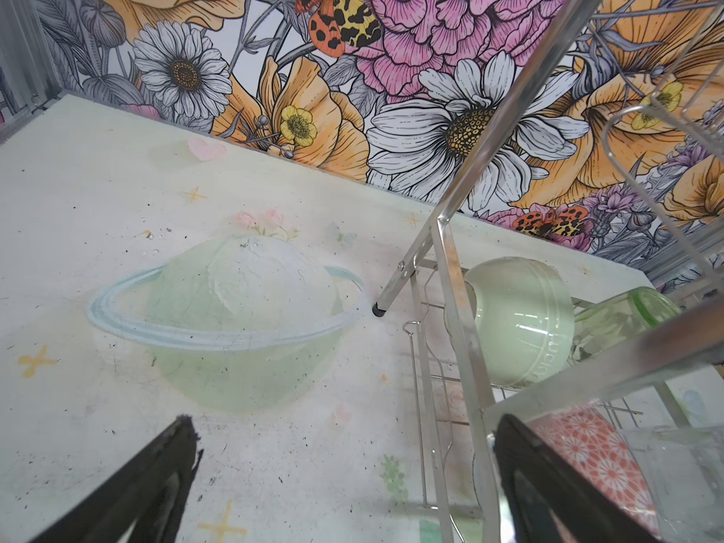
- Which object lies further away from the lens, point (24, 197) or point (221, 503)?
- Point (24, 197)
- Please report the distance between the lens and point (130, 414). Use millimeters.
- 230 millimetres
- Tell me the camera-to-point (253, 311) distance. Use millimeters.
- 315 millimetres
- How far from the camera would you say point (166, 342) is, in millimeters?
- 268 millimetres
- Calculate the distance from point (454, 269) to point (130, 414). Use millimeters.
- 270 millimetres
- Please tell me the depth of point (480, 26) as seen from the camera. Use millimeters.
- 388 millimetres
